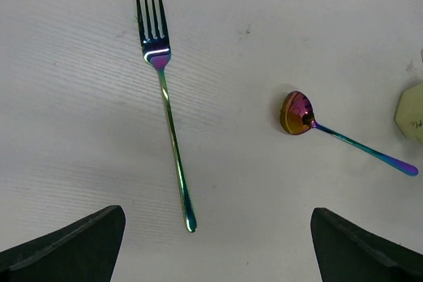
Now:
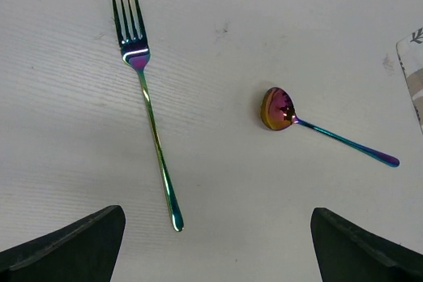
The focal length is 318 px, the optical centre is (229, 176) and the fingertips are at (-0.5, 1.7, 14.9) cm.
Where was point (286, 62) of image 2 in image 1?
[307, 66]
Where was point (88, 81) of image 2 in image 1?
[109, 79]
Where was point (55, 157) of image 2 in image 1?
[72, 153]
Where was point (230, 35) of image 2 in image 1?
[252, 36]
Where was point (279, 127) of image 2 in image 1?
[298, 132]
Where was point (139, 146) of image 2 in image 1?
[156, 145]
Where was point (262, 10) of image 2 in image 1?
[286, 12]
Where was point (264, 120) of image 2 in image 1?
[283, 124]
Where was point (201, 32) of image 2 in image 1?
[223, 33]
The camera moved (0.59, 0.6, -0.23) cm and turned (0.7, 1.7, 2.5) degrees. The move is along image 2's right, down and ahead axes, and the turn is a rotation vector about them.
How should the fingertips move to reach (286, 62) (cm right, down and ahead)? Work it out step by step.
Same point in image 1: (307, 66)
Lens distortion: small
Without the rotation = (307, 66) rotated by (-0.7, -1.7, -2.5) degrees = (292, 68)
Shift in x = 292 - 286 = 6 px, too small to triangulate
Depth by eye ≈ 31.1 cm
Right of the camera = (x - centre x) × depth / focal length = (286 - 229) × 31.1 / 318 = 5.6 cm
Down from the camera = (y - centre y) × depth / focal length = (62 - 176) × 31.1 / 318 = -11.1 cm
Offset = (right, down, depth) - fingertips = (5.6, -11.1, 31.1) - (-0.5, 1.7, 14.9) = (6.1, -12.8, 16.2) cm
Between the fingers? no
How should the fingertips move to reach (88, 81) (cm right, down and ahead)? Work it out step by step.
Same point in image 1: (109, 79)
Lens distortion: small
Without the rotation = (109, 79) rotated by (-0.7, -1.7, -2.5) degrees = (94, 88)
Shift in y = 88 - 81 = 7 px, too small to triangulate
Depth by eye ≈ 25.8 cm
Right of the camera = (x - centre x) × depth / focal length = (88 - 229) × 25.8 / 318 = -11.4 cm
Down from the camera = (y - centre y) × depth / focal length = (81 - 176) × 25.8 / 318 = -7.7 cm
Offset = (right, down, depth) - fingertips = (-11.4, -7.7, 25.8) - (-0.5, 1.7, 14.9) = (-10.9, -9.4, 10.9) cm
Between the fingers? no
